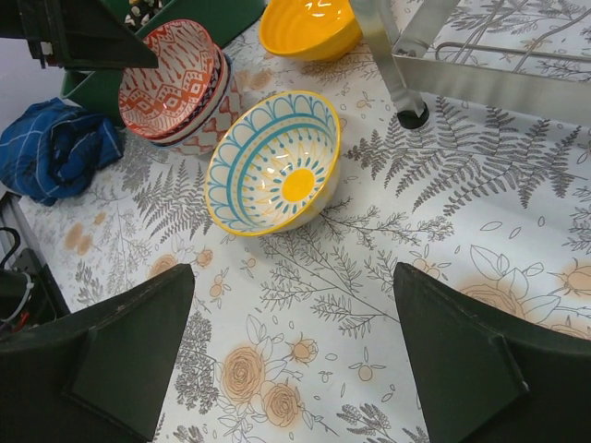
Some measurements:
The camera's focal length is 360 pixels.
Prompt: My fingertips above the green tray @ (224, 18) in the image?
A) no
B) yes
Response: A) no

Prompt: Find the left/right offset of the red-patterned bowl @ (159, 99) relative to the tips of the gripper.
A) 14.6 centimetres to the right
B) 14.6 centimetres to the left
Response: B) 14.6 centimetres to the left

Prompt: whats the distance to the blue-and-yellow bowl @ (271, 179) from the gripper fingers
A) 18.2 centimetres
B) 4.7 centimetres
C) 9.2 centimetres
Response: A) 18.2 centimetres

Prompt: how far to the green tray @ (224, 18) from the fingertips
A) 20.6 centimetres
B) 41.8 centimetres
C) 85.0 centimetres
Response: B) 41.8 centimetres

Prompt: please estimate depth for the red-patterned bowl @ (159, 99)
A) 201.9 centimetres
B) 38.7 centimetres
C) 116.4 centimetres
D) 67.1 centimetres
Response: B) 38.7 centimetres

